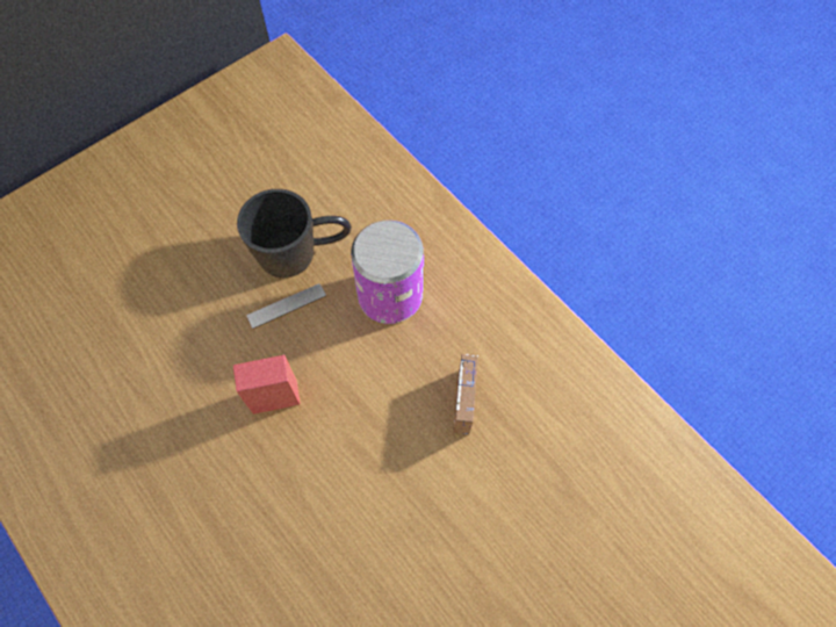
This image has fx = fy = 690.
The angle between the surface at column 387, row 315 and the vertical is 0°.
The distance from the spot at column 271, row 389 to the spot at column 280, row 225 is 228 mm.
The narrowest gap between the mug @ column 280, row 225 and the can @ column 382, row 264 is 41 mm.
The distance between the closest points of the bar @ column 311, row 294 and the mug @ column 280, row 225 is 23 mm.
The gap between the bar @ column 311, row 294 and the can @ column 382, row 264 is 38 mm.
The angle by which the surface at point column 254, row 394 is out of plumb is 1°.
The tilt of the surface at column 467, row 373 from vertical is 89°.
